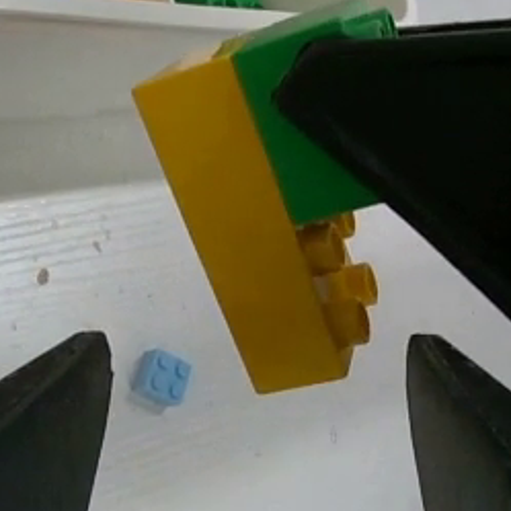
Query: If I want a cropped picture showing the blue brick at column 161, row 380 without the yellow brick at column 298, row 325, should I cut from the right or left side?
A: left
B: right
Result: B
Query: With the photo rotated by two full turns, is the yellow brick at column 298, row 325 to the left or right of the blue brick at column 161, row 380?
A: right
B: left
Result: A
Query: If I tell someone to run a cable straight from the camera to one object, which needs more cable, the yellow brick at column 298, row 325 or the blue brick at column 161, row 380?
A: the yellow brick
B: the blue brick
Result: B
